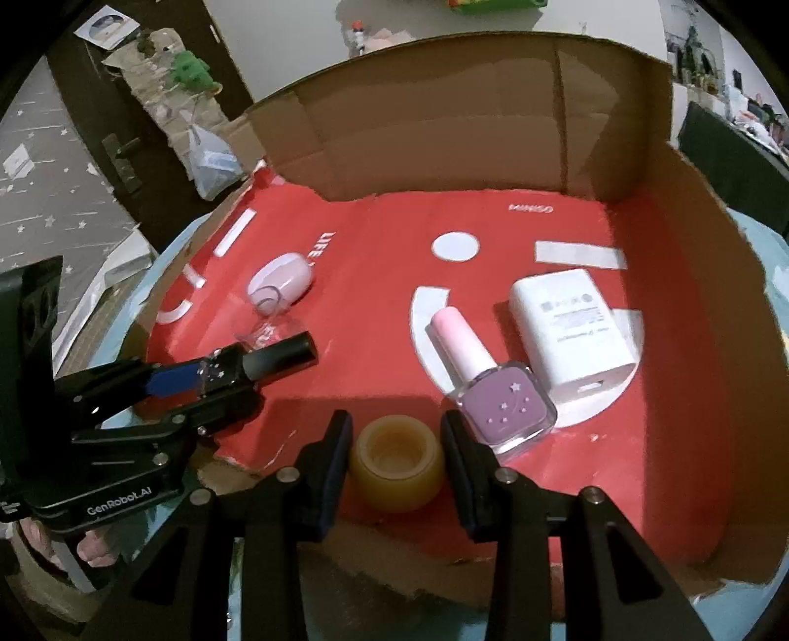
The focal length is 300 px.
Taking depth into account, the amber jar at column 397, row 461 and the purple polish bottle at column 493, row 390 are 4.8 cm apart.
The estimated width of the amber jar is 3.2 cm.
